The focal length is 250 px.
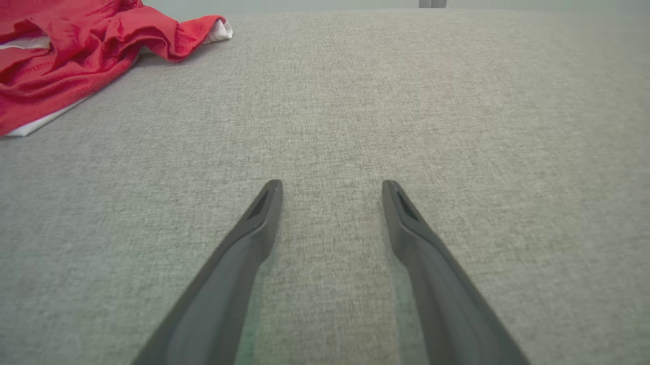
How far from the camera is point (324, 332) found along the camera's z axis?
77 millimetres

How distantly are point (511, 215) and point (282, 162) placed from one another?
0.100 metres

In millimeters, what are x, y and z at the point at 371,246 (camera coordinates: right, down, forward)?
(17, 26, 93)

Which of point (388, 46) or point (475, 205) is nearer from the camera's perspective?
point (475, 205)

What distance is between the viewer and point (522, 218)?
0.099 meters

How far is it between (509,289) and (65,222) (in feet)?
0.572

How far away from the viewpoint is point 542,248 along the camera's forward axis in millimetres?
92

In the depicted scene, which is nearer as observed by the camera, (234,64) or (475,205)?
(475,205)

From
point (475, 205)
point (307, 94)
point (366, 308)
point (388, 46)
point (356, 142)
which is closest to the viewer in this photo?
point (366, 308)

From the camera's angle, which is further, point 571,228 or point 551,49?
point 551,49

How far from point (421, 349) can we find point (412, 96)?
5.01 inches

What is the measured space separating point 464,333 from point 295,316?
1.92 inches

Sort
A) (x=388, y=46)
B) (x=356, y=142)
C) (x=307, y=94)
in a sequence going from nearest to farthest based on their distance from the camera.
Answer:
1. (x=356, y=142)
2. (x=307, y=94)
3. (x=388, y=46)

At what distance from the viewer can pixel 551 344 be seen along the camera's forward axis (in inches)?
2.93

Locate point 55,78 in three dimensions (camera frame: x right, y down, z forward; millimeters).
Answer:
(-170, -62, 146)

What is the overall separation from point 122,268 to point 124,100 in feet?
0.382

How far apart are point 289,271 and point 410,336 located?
44mm

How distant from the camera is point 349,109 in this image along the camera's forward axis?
14.1 cm

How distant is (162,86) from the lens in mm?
160

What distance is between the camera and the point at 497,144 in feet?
0.406

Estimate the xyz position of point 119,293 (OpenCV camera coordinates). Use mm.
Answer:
(-71, 41, 83)

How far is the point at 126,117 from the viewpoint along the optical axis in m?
0.140

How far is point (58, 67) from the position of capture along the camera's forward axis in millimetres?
153
